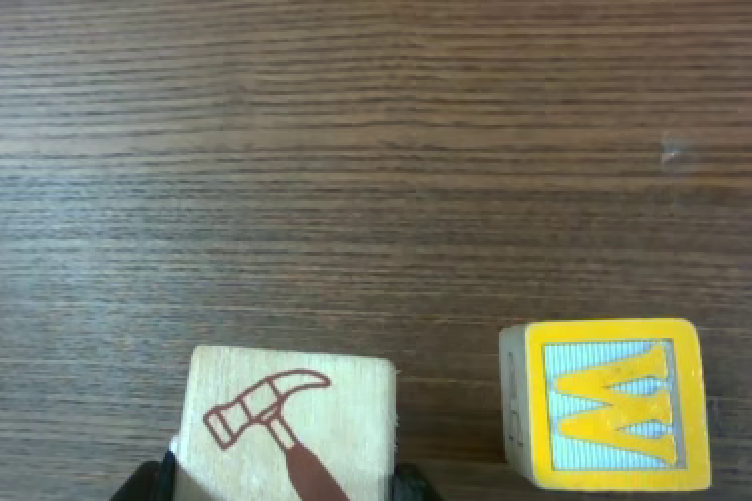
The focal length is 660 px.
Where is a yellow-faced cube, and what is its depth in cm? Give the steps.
Location: (602, 377)
Opposite edges: (601, 320), (606, 489)
Size in the image = sqrt((606 - 601)^2 + (489 - 320)^2) = 169 px
Real size: about 3.0 cm
Distance = focal length * real size / size in the image = 660 * 3.0 / 169 = 11.7 cm
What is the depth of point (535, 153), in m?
0.157
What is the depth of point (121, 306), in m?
0.168
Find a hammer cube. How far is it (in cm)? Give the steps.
Location: (284, 441)
Opposite edges: (177, 459), (391, 475)
Size in the image = sqrt((391 - 177)^2 + (475 - 459)^2) = 215 px
Real size: about 2.9 cm
Distance = focal length * real size / size in the image = 660 * 2.9 / 215 = 8.9 cm
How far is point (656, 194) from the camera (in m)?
0.150
